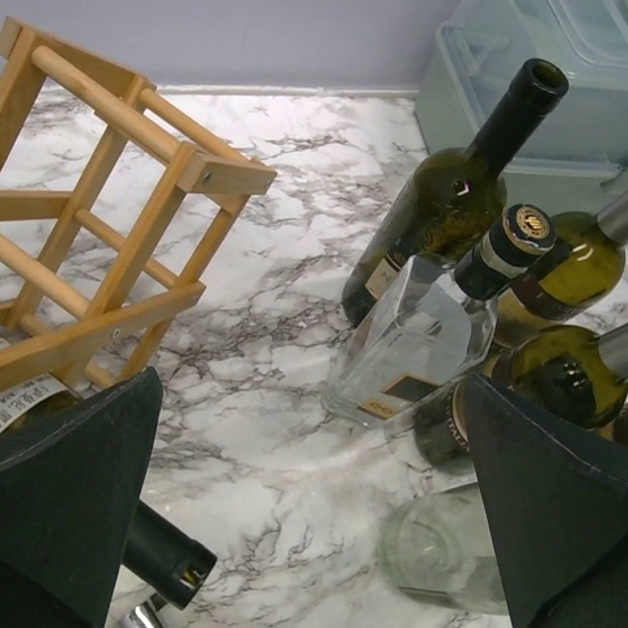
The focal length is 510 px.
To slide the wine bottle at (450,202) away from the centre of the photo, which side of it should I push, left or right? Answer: left
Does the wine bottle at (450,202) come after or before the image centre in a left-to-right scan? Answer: after
